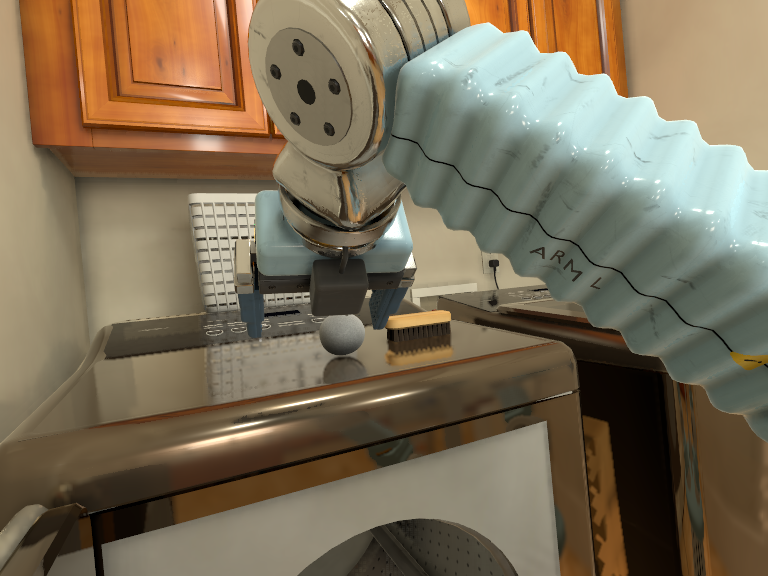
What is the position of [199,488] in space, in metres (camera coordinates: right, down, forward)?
(-0.173, 0.188, 0.406)

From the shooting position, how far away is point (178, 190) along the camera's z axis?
117.5cm

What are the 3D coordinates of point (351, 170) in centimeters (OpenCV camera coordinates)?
(-1.5, -5.3, 19.5)

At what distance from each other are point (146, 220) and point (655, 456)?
1248 mm

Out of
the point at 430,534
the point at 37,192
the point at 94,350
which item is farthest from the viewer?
the point at 430,534

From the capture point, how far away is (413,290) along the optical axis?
1.440 m

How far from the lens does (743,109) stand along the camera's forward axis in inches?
45.64

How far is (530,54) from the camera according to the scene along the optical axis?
0.520 feet

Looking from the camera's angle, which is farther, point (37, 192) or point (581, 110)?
point (37, 192)

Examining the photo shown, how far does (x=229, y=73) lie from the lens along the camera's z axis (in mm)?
918

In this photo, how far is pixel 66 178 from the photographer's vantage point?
39.50 inches

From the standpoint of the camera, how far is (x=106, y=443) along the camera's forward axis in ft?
1.258

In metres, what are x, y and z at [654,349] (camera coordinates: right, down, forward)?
(0.095, 0.022, 0.152)

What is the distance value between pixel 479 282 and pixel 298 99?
1451mm

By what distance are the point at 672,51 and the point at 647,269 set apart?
1.583m

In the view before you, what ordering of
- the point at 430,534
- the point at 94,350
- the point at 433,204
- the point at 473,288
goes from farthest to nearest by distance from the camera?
the point at 473,288 → the point at 430,534 → the point at 94,350 → the point at 433,204

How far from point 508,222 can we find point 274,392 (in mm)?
375

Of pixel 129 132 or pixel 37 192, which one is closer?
pixel 37 192

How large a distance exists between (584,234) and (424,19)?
97mm

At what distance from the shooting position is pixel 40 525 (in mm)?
304

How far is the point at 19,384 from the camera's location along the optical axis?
0.632 metres

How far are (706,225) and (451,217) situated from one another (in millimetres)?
80

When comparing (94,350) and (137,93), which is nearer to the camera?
(94,350)
